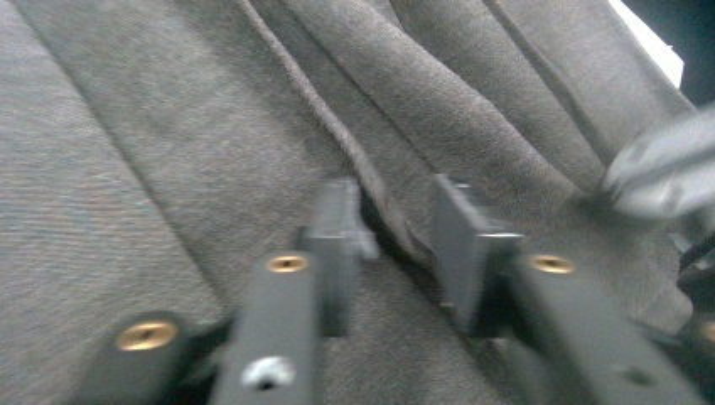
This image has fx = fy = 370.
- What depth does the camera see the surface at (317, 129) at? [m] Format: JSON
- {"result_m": 0.127}
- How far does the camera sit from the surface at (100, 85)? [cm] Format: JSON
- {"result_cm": 9.6}
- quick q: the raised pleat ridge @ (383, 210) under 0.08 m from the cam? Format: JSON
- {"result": false}
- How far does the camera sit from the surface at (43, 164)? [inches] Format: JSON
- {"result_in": 3.3}
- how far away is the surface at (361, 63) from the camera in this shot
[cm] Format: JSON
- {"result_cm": 13.7}
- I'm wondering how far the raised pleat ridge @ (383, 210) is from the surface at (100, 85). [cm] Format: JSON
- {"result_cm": 9.3}
